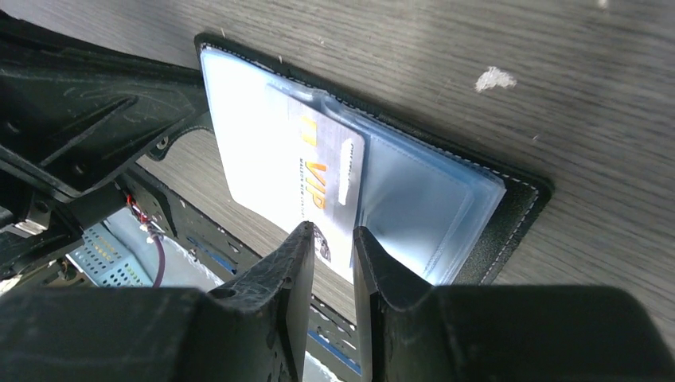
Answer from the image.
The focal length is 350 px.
Depth check: which is nearer the camera, the card holder near (509, 208) or the whitish VIP credit card near (318, 171)?
(a) the whitish VIP credit card (b) the card holder

(b)

Given 7 cm, is point (128, 347) nearer the camera than that?
(a) Yes (b) No

(a)

How long would a straight line from the card holder near (509, 208) to the whitish VIP credit card near (318, 171) be?
(a) 7.6 cm (b) 4.0 cm

(a)

What's the as-the-crow-flies distance from point (289, 133) to point (476, 216)?
(a) 4.8 cm (b) 8.2 cm

(b)

distance camera point (493, 177)
(a) 18.3 cm (b) 10.3 cm (c) 3.3 cm (d) 5.8 cm

(b)

Say the depth of point (476, 216).
(a) 5.6 cm (b) 11.1 cm (c) 21.8 cm

(b)

Please report the distance between the lens and point (246, 192).
(a) 67.8 cm (b) 19.9 cm (c) 125.0 cm (d) 36.7 cm

(b)

Of the two, point (435, 222) and point (289, 133), which is closest to the camera?
(a) point (435, 222) (b) point (289, 133)

(a)

